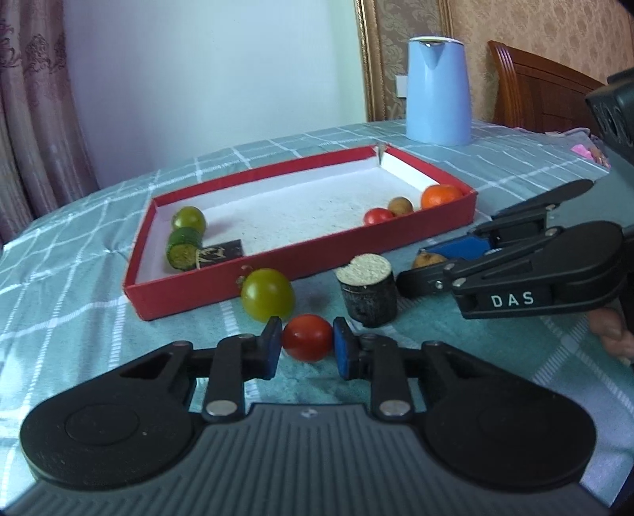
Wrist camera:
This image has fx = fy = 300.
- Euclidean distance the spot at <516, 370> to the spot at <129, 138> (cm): 137
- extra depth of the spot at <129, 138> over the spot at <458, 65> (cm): 58
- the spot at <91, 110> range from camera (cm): 91
